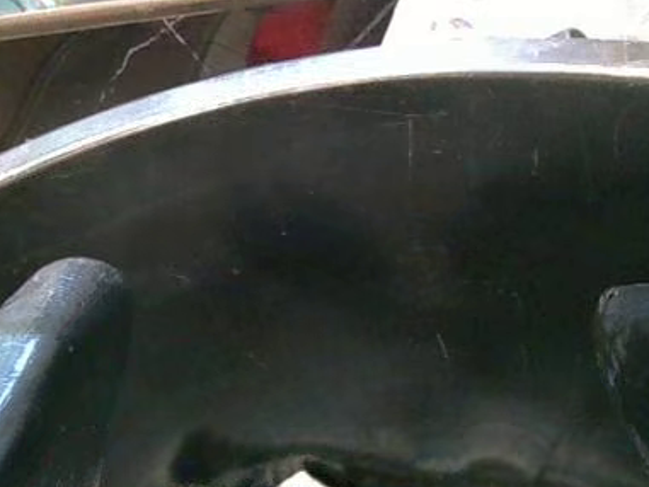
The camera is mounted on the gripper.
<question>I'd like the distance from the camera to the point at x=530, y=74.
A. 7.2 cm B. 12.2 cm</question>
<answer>B</answer>
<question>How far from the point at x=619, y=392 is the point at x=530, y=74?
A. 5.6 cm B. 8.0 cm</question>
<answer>A</answer>
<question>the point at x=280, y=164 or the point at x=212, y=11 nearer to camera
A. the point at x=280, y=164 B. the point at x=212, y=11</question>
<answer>A</answer>
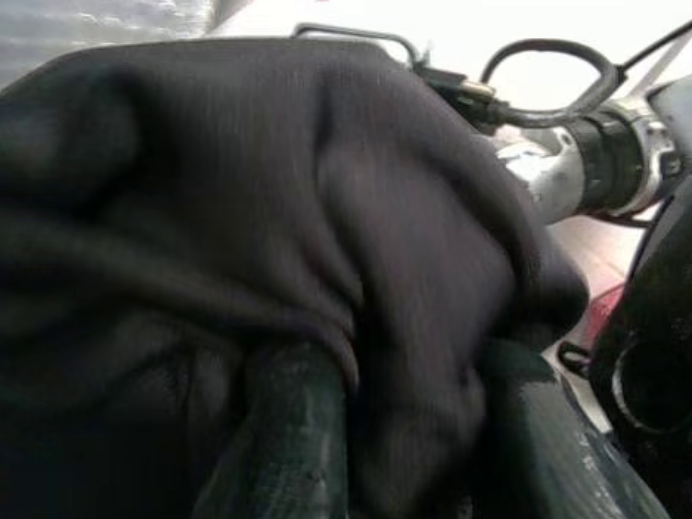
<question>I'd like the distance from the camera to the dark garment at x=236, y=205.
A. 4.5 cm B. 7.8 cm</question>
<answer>B</answer>
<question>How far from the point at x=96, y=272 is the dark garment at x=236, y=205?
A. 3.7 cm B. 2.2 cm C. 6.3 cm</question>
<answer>B</answer>
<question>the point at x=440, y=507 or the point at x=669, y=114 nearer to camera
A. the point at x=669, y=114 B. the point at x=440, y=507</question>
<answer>B</answer>
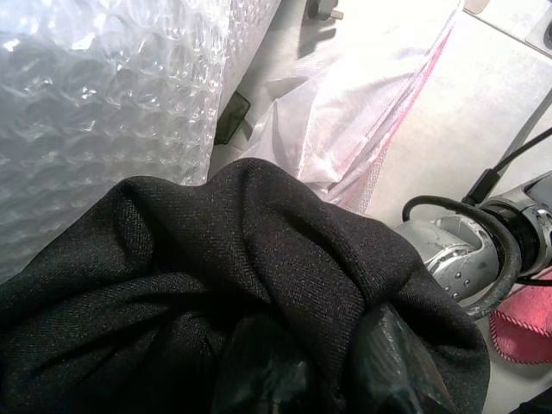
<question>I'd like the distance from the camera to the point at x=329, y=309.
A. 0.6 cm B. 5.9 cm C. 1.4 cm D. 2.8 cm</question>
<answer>B</answer>
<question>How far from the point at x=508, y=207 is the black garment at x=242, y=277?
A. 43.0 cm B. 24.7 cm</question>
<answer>B</answer>
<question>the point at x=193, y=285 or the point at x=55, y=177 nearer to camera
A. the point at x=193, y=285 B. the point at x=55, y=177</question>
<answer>A</answer>
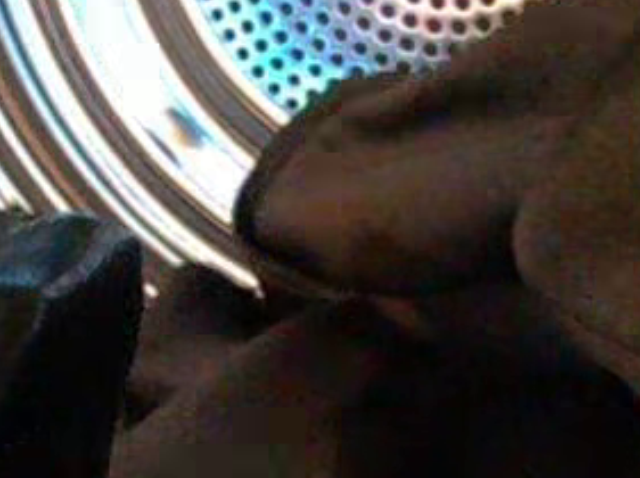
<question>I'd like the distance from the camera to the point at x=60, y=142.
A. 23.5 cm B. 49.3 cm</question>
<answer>B</answer>
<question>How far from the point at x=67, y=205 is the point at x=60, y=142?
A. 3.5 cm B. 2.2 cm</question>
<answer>A</answer>
